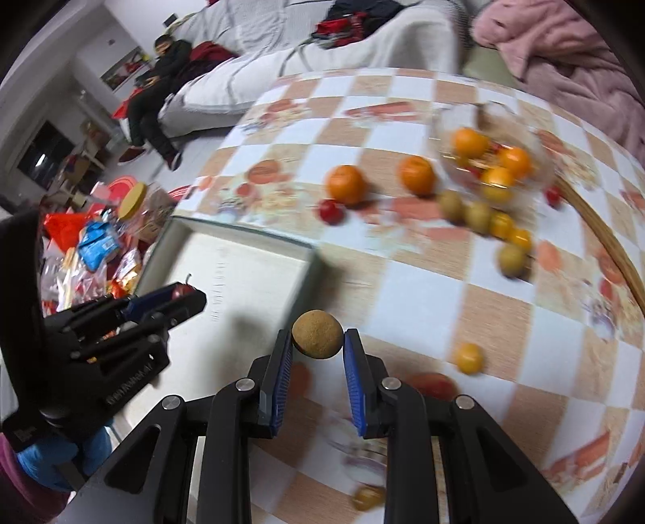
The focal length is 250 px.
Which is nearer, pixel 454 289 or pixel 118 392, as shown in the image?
pixel 118 392

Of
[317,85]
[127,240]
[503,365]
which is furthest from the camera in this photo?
[127,240]

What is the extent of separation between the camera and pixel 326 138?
0.915ft

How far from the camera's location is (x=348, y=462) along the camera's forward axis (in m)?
0.147

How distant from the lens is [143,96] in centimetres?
106.3

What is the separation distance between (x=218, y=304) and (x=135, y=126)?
6.360 feet

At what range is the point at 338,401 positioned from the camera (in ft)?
0.554

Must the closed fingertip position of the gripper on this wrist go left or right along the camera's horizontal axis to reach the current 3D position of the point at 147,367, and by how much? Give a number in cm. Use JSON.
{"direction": "left", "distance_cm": 8.5}

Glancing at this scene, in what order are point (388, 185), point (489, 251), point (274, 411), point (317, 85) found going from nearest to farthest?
point (274, 411), point (489, 251), point (388, 185), point (317, 85)

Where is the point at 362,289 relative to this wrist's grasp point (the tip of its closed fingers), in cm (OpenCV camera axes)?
(3.5, -2.5, 6.7)

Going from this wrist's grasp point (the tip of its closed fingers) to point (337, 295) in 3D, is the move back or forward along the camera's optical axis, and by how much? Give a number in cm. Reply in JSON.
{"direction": "forward", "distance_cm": 7.1}

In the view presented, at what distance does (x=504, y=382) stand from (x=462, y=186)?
0.160m

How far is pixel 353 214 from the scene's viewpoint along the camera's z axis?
0.737 feet

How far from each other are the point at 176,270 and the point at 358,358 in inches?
10.43

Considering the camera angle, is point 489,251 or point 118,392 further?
point 489,251

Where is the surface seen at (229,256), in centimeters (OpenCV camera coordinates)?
(-9.1, -1.9, 24.9)

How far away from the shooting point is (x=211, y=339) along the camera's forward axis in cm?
21.8

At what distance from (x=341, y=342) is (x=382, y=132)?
0.844 feet

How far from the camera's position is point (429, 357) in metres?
0.160

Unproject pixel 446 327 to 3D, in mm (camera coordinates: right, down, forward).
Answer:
(96, 39, 163)

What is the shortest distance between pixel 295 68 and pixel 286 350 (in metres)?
0.983

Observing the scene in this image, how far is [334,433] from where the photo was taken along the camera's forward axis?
0.160 metres

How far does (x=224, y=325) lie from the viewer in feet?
0.718

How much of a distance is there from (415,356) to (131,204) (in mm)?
625

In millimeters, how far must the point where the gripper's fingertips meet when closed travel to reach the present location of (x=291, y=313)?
49

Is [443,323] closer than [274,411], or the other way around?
[274,411]

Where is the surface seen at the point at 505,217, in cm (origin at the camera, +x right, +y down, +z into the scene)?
(15.6, -4.8, 15.7)
